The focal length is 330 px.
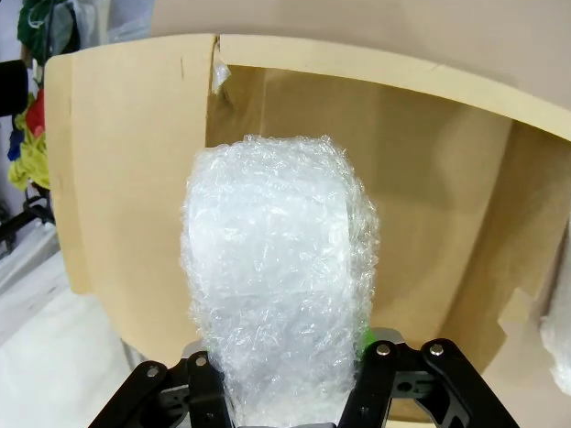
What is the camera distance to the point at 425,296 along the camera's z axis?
256mm

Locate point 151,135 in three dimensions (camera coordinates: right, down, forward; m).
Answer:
(-0.070, -0.042, 0.163)

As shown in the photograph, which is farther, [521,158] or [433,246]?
[433,246]

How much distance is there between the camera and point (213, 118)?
0.152m

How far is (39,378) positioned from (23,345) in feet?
0.600

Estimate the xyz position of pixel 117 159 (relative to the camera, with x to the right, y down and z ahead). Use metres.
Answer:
(-0.104, -0.034, 0.187)

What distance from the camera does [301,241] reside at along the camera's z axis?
90 millimetres

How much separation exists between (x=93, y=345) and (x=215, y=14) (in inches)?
65.88

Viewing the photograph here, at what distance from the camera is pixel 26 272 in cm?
119.7

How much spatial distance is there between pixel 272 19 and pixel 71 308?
4.861ft

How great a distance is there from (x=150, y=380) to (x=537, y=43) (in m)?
0.293

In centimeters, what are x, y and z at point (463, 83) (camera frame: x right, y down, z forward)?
(7.1, -5.3, 11.4)

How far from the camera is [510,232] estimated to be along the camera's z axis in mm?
181

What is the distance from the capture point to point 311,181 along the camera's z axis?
3.65 inches

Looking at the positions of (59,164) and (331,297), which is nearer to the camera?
(331,297)

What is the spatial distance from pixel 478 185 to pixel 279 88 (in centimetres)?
15.7

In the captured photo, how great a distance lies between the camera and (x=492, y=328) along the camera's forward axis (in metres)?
0.180

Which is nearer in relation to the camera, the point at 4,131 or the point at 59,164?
the point at 59,164

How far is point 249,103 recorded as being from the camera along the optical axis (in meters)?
0.195

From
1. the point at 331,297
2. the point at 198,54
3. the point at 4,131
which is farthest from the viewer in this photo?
the point at 4,131

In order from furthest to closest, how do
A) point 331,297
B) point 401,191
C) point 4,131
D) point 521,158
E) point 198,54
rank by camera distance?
1. point 4,131
2. point 401,191
3. point 521,158
4. point 198,54
5. point 331,297

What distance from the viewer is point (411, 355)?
10.2 centimetres

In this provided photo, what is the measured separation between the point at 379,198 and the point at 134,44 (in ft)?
0.622
